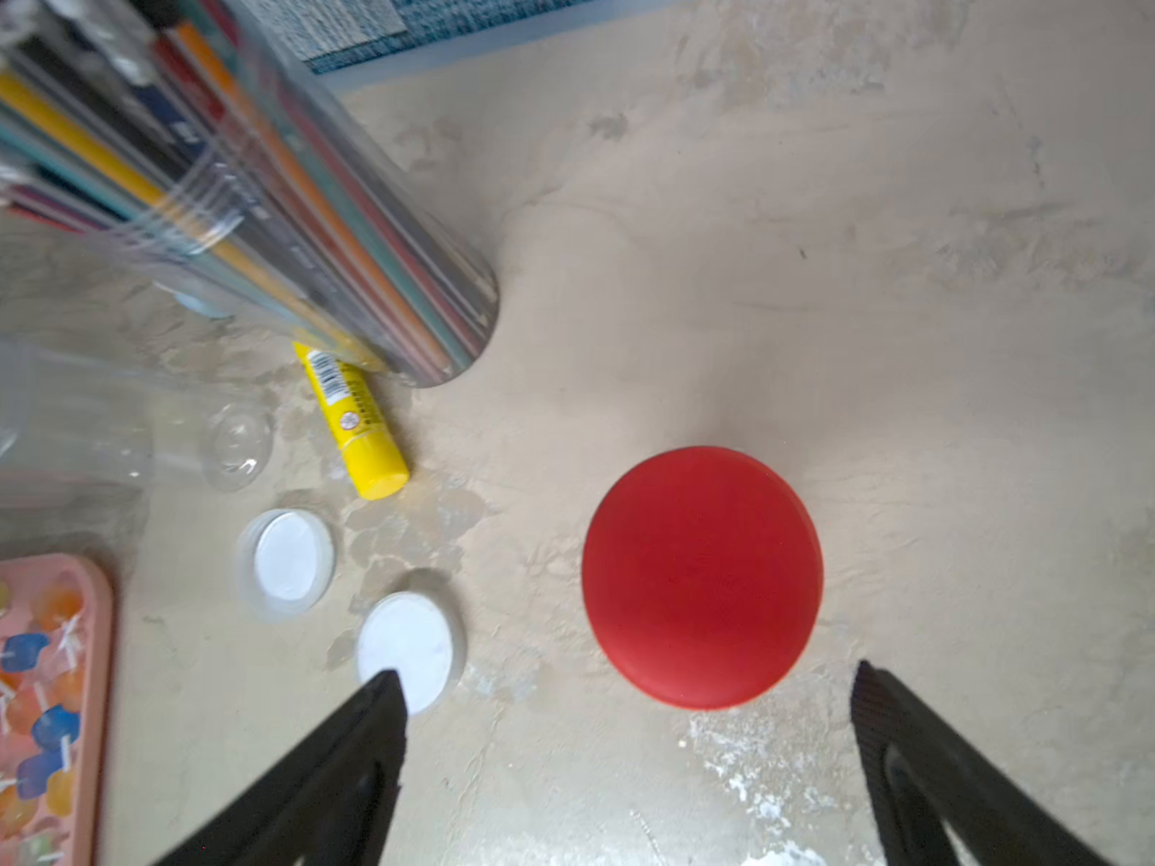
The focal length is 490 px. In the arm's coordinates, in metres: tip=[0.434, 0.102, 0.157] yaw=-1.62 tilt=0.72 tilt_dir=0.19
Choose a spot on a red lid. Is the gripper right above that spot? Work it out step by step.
Red lid: pixel (700, 554)
Spot straight below the gripper: (664, 663)
Error right in the picture ≈ 0.011 m
Error up in the picture ≈ 0.027 m
Picture right, in the arm's axes = (cos(yaw), sin(yaw)) = (cos(-1.62), sin(-1.62)) = (-0.049, -0.999)
Picture up, in the arm's axes = (-sin(yaw), cos(yaw)) = (0.999, -0.049)
Move = error right * picture right + error up * picture up = 0.011 * (-0.049, -0.999) + 0.027 * (0.999, -0.049) = (0.026, -0.012) m
New position = tip + move = (0.434, 0.102) + (0.026, -0.012) = (0.460, 0.090) m
Distance to move = sqrt(0.026^2 + (-0.012)^2) = 0.029 m
Lined up (within 0.02 m)? 0.029 >= 0.02, so no
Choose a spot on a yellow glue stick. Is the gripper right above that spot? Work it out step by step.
Yellow glue stick: pixel (377, 470)
Spot straight below the gripper: (664, 663)
Error right in the picture ≈ -0.161 m
Error up in the picture ≈ 0.064 m
Picture right, in the arm's axes = (cos(yaw), sin(yaw)) = (cos(-1.62), sin(-1.62)) = (-0.049, -0.999)
Picture up, in the arm's axes = (-sin(yaw), cos(yaw)) = (0.999, -0.049)
Move = error right * picture right + error up * picture up = -0.161 * (-0.049, -0.999) + 0.064 * (0.999, -0.049) = (0.072, 0.158) m
New position = tip + move = (0.434, 0.102) + (0.072, 0.158) = (0.506, 0.260) m
Distance to move = sqrt(0.072^2 + 0.158^2) = 0.174 m
Lined up (within 0.02 m)? 0.174 >= 0.02, so no
